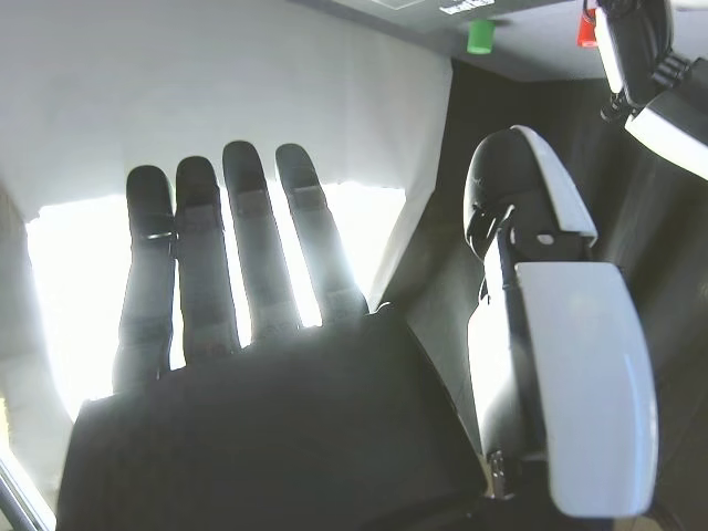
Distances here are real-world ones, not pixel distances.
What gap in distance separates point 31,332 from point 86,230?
14.1 centimetres

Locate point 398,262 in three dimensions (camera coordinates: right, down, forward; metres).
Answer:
(0.085, -0.044, 0.708)

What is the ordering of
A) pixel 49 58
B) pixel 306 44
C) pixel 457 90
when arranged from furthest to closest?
pixel 457 90 → pixel 306 44 → pixel 49 58

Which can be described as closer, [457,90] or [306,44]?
[306,44]

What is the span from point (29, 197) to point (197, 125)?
0.616 feet

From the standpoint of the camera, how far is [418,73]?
56.8cm

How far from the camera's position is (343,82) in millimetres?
498

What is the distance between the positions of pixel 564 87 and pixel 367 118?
44.0 centimetres

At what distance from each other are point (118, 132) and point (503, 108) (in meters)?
0.689

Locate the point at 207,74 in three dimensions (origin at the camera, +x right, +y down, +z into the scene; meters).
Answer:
(-0.171, -0.242, 0.394)

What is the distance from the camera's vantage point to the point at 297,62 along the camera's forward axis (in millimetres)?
450

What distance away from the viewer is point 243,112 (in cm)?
43.4

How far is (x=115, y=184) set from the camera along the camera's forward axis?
37.9 cm

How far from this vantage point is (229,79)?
0.411m

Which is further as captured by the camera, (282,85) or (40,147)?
(282,85)

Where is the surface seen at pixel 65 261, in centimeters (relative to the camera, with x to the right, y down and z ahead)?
(-32.2, -2.6, 37.6)

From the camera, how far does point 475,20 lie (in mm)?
422

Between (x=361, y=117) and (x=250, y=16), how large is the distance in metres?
0.199

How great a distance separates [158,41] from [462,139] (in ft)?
1.722

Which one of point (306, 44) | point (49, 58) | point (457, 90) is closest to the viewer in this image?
point (49, 58)

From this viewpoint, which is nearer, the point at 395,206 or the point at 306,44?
the point at 306,44

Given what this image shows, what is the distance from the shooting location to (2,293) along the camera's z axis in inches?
14.43

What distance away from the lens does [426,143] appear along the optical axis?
628 mm
